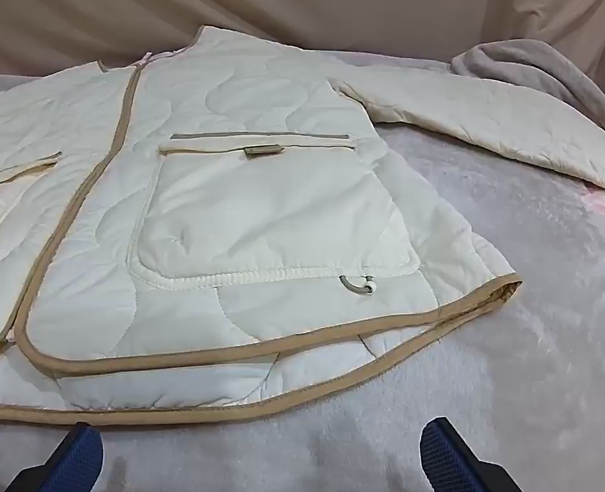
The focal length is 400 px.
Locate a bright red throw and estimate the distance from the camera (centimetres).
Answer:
I don't see any bright red throw in this image.
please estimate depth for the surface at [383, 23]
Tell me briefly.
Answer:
Looks like 58.8 cm.
